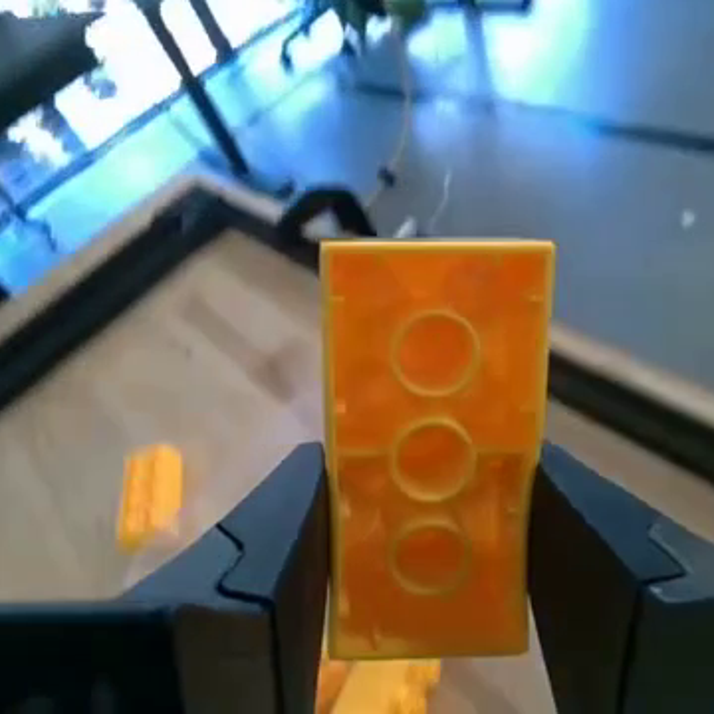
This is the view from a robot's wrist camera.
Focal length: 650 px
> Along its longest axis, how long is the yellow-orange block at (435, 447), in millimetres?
62 millimetres
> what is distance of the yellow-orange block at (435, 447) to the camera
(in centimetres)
9.3 centimetres
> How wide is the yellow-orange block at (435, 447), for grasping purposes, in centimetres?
3.1 centimetres
